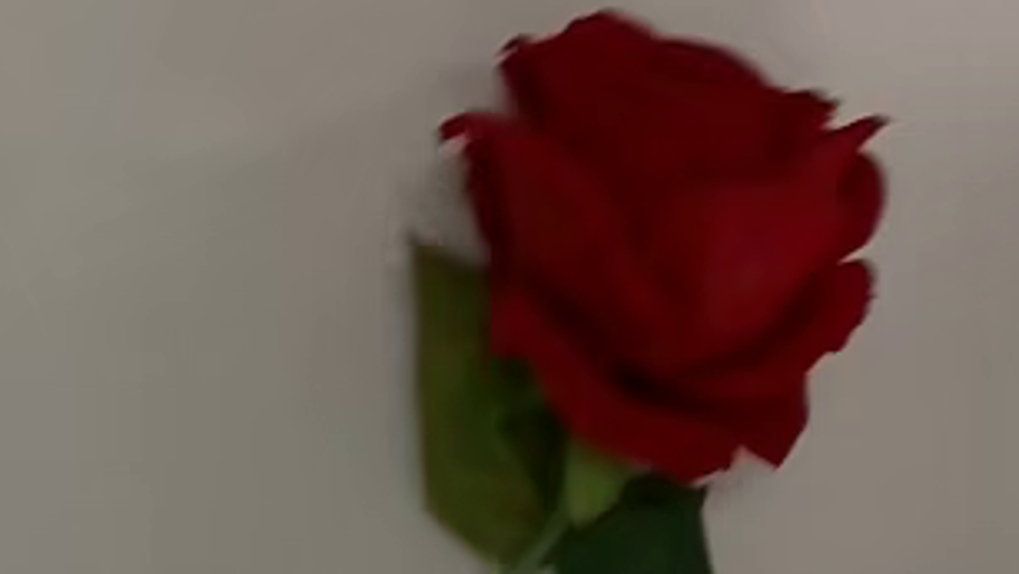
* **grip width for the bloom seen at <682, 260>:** 79 millimetres
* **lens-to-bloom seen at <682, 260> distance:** 219 millimetres
